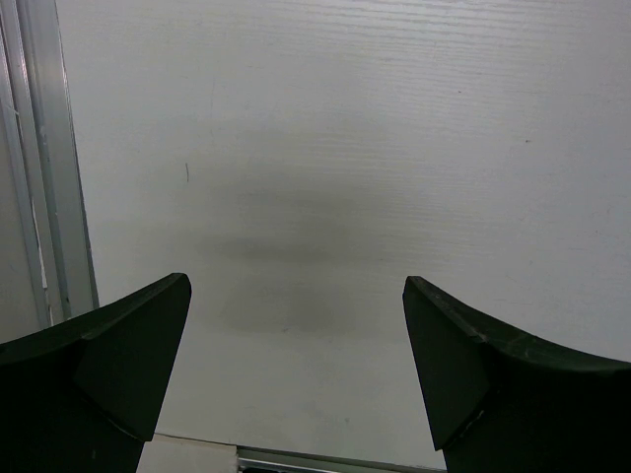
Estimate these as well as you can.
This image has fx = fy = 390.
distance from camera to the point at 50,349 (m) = 0.077
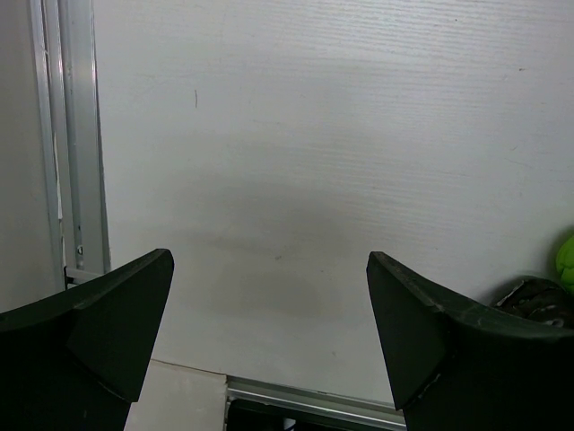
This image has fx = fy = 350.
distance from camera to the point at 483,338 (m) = 0.061
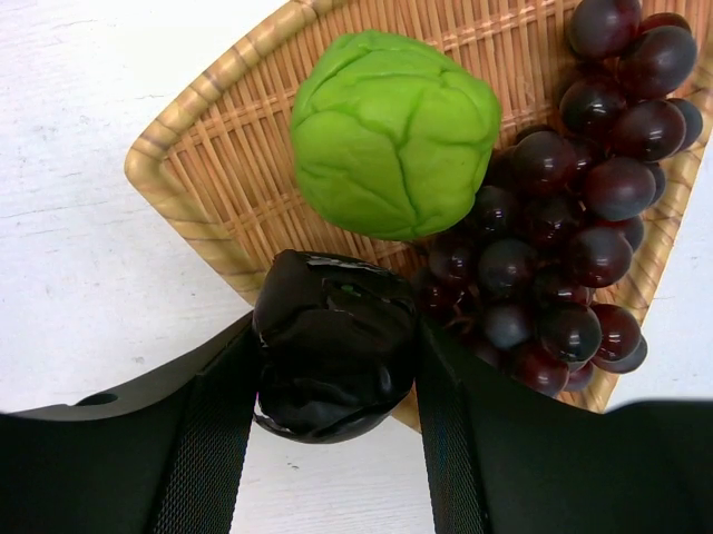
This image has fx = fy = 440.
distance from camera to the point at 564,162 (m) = 0.140
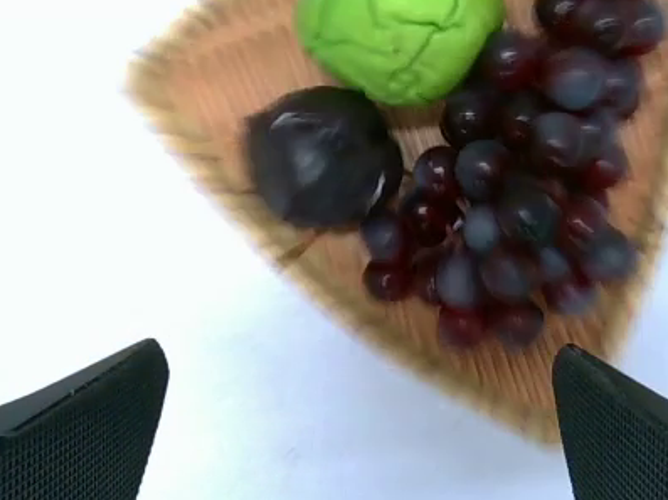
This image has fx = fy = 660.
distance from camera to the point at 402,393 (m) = 0.344
